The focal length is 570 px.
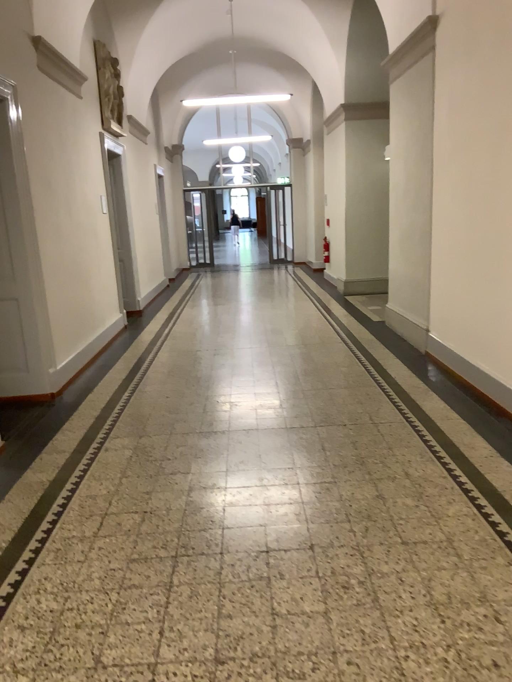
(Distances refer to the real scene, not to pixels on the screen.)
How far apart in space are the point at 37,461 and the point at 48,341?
148 cm

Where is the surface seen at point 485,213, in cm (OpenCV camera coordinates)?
(168, -92, 417)

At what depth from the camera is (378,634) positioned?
1.98 m

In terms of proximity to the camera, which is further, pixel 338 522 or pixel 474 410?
pixel 474 410

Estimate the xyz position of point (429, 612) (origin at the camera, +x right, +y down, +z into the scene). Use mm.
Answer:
(627, 997, 2068)

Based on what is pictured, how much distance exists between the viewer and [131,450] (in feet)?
11.9

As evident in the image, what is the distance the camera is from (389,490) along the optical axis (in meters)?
2.97

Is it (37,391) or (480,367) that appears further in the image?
(37,391)

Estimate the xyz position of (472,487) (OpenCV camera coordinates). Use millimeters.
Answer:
(1117, 773, 2955)

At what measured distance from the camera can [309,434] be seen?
3.76 m

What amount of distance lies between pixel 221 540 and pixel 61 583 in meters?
0.69

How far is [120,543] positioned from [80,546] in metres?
0.18

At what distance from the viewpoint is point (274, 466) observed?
3.32 m

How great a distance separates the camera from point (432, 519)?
105 inches

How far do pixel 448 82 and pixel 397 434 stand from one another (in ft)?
8.90

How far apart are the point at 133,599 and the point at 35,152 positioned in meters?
3.85

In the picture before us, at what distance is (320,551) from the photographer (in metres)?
2.47

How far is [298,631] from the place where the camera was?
2.01 metres

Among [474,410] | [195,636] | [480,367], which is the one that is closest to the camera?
[195,636]

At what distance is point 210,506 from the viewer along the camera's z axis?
9.50 ft

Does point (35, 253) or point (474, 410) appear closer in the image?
point (474, 410)

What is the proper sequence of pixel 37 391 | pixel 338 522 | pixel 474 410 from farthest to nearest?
pixel 37 391 → pixel 474 410 → pixel 338 522

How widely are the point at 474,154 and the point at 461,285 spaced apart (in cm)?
99
